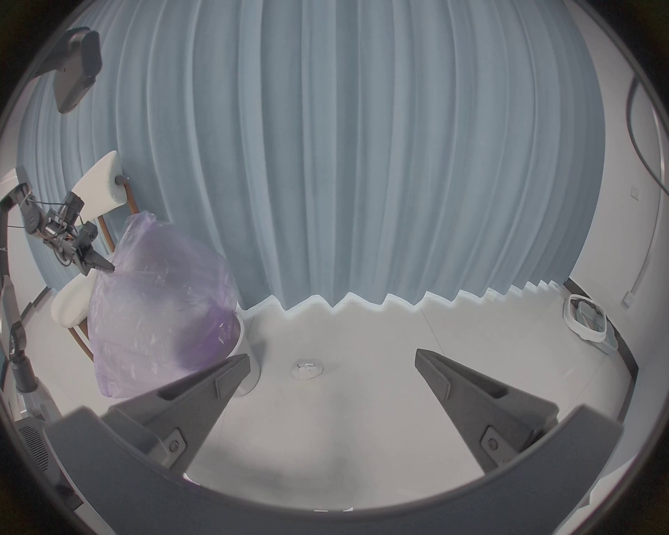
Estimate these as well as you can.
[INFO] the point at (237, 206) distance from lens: 22.2 in
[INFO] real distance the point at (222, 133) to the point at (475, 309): 48.7 in
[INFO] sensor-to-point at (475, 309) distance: 28.3 in
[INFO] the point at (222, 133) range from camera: 16.6 in
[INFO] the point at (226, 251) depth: 23.9 in
